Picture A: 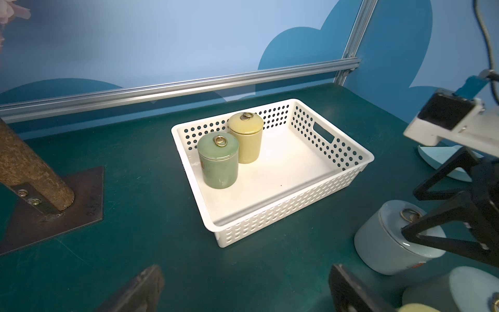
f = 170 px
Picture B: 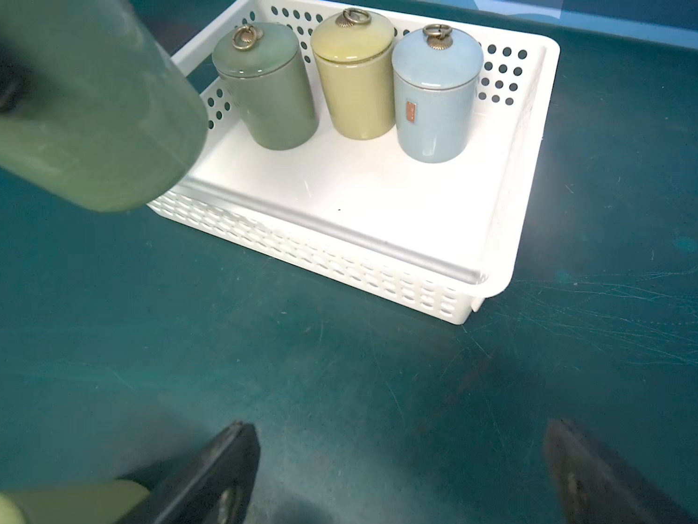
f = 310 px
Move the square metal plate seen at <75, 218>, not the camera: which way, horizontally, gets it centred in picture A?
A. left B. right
B.
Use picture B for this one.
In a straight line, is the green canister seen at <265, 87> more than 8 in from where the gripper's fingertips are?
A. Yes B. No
A.
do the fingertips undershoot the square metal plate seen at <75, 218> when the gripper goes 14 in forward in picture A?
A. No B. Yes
A.
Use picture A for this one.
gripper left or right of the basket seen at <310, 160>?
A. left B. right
A.
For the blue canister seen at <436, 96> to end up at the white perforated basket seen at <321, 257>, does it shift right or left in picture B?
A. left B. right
A.
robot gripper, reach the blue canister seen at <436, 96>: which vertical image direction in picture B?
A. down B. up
B.
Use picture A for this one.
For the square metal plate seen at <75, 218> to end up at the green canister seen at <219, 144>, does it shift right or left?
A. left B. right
B.
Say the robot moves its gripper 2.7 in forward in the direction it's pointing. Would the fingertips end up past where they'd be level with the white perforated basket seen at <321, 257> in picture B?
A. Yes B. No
B.
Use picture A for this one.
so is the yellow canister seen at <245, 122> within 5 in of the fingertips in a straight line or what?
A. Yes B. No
B.
